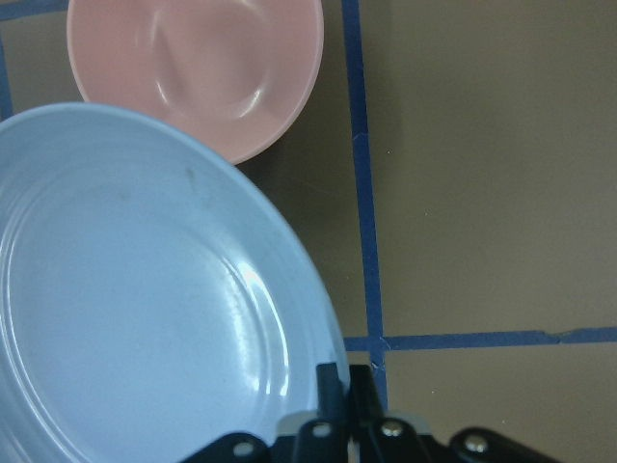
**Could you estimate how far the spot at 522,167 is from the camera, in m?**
About 0.272 meters

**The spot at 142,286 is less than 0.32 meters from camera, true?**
Yes

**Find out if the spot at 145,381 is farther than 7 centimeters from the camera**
Yes

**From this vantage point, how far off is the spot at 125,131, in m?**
About 0.145 meters

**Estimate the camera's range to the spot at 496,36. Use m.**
About 0.262 meters

